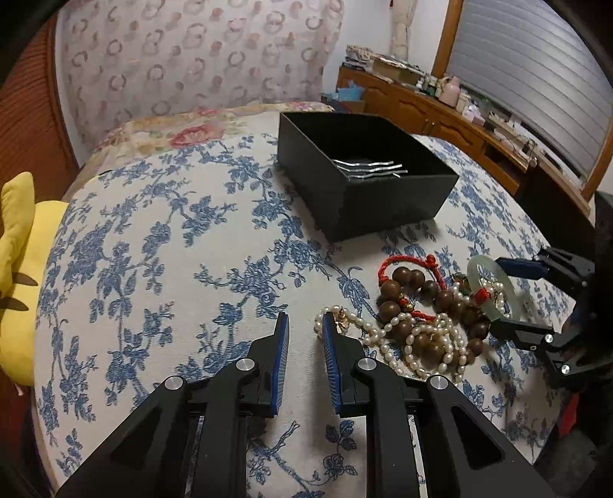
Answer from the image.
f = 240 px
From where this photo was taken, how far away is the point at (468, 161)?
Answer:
~36.7 cm
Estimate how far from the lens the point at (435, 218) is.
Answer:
~21.9 cm
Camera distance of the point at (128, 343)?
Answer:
~10.9 cm
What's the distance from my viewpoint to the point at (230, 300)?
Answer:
~13.9 cm
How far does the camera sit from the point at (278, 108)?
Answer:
~113.1 cm
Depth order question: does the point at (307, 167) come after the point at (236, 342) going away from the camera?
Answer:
yep
